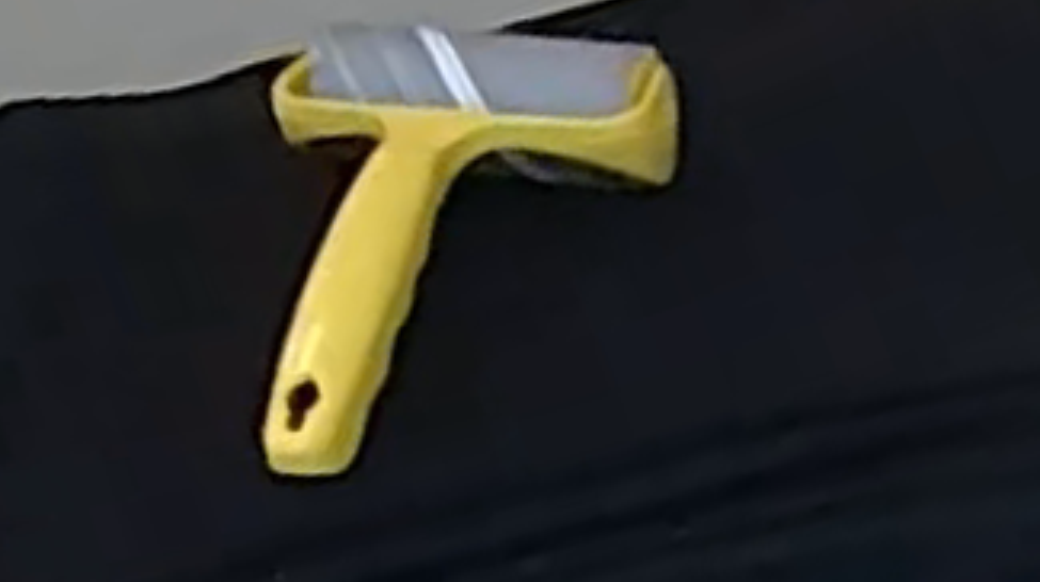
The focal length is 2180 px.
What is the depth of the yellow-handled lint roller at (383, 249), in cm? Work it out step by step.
Opposite edges: (340, 30), (340, 476)
Real span ~ 12.5 cm
Span in the image = 476 - 30 = 446 px
Depth = focal length * real span / span in the image = 2180 * 12.5 / 446 = 61.1 cm
